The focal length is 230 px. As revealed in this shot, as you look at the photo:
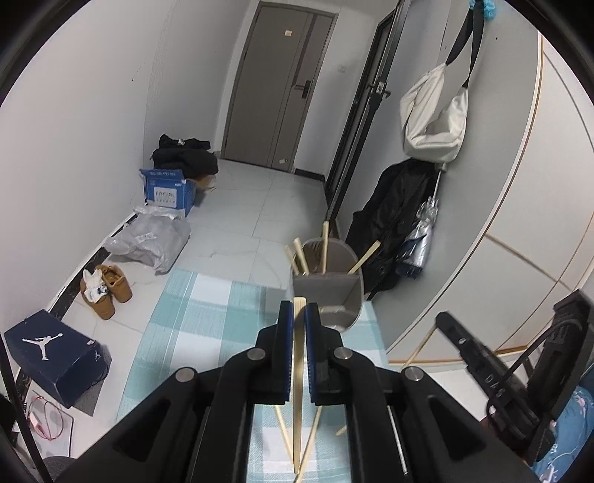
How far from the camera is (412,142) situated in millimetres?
466

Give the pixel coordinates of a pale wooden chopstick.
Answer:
(297, 390)

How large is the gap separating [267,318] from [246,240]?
3.106 feet

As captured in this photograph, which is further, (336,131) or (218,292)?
(336,131)

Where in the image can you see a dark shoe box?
[52,353]

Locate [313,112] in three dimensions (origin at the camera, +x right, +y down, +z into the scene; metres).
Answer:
(0.185, -1.502, 2.105)

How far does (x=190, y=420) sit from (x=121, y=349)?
854mm

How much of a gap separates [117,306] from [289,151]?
2263 millimetres

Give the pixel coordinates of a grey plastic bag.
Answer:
(152, 241)

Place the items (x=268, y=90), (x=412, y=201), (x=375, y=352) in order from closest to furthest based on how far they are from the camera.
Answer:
1. (x=375, y=352)
2. (x=412, y=201)
3. (x=268, y=90)

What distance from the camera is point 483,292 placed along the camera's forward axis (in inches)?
19.50

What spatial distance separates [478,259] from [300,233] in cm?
117.6

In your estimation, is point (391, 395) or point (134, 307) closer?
point (391, 395)

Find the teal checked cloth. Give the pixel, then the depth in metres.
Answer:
[193, 308], 0.376 metres

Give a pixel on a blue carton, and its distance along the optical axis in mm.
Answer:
(169, 191), 1175 mm

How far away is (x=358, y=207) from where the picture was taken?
3.894ft

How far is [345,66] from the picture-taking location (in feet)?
5.742

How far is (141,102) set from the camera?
784mm

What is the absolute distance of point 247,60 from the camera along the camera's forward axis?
1738 millimetres

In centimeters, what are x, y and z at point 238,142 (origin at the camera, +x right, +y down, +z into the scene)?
(-66.0, -125.9, 233.5)

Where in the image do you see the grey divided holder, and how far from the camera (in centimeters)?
[328,293], 33.8 centimeters

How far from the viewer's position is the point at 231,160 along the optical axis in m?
2.442

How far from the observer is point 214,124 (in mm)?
2047
